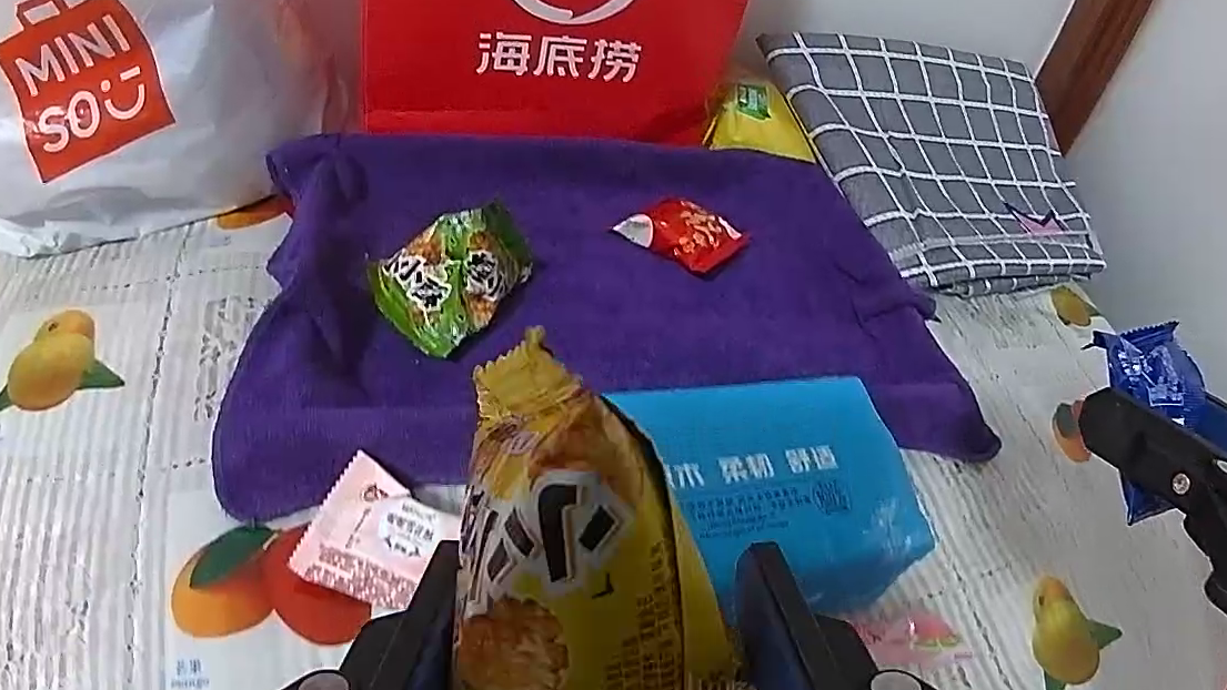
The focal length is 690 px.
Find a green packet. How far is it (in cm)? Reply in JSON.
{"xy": [453, 276], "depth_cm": 30.8}
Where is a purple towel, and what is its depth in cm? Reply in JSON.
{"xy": [620, 293], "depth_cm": 37.2}
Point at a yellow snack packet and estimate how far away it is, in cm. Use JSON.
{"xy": [575, 615], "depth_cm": 8.5}
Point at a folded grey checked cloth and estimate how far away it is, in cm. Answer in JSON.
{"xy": [942, 149], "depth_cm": 50.1}
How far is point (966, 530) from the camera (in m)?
0.321
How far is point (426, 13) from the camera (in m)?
0.323
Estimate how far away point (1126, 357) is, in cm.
15.2
